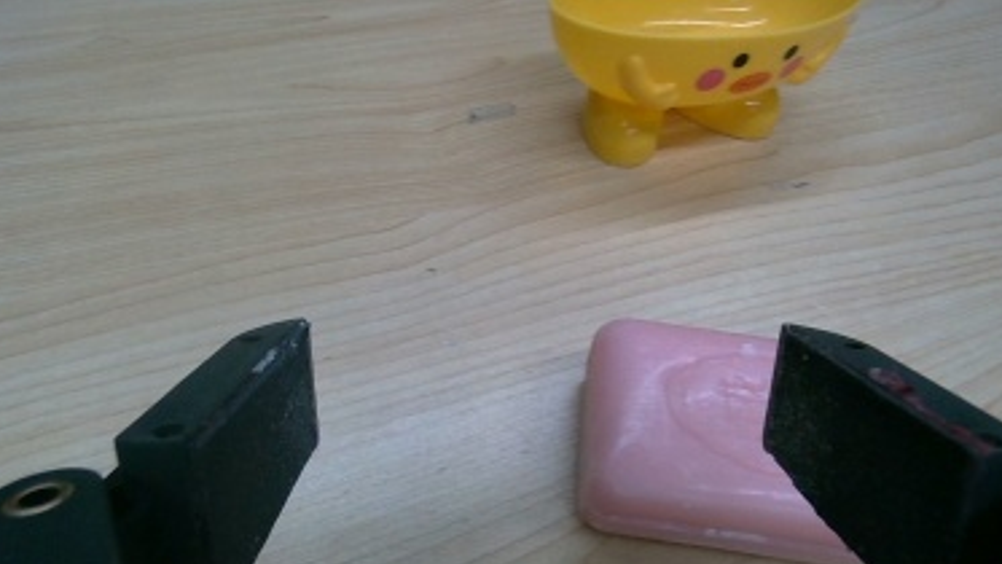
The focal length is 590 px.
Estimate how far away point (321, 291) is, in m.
0.191
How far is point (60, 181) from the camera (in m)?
0.214
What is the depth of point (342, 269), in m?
0.197
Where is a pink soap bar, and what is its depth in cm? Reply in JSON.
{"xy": [683, 484], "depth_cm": 13.1}
